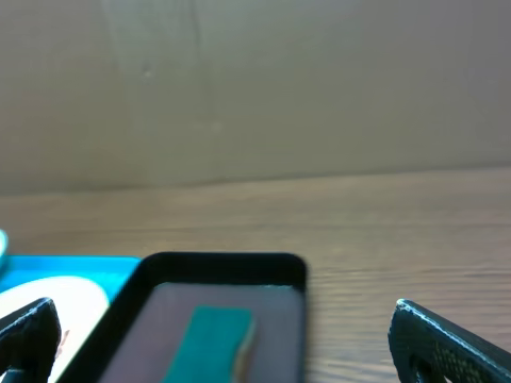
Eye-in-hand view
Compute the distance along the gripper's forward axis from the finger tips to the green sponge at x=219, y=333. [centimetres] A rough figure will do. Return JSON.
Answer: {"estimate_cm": 14}
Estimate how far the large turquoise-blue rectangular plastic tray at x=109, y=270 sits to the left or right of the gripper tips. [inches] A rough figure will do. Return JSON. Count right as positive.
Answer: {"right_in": -6}
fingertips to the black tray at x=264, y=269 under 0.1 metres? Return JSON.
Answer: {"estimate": false}
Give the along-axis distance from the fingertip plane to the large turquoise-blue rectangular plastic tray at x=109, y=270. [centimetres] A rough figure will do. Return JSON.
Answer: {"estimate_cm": 29}
